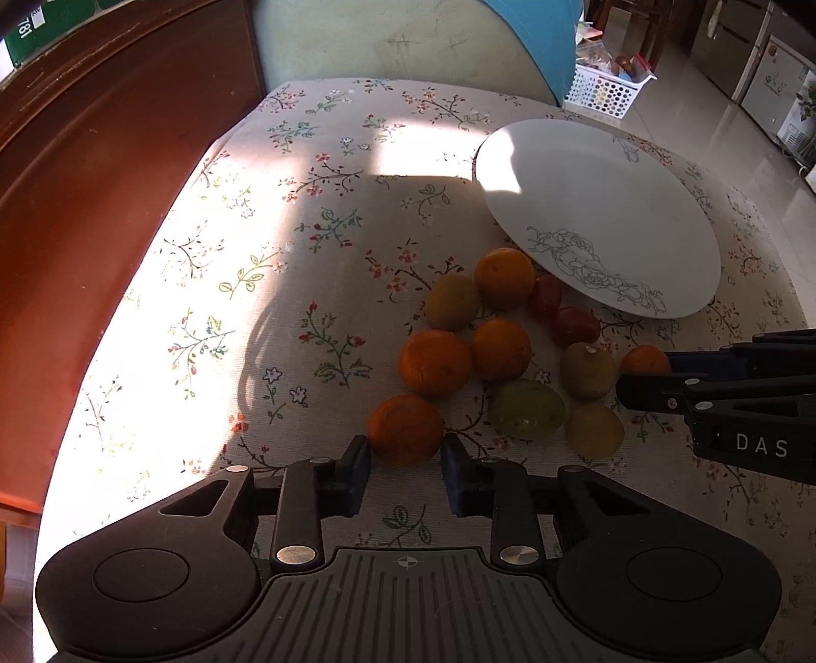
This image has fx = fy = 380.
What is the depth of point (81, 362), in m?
0.180
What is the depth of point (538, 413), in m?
0.160
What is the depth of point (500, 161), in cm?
24.8
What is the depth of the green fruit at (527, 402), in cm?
17.1
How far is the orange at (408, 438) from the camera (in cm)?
16.3
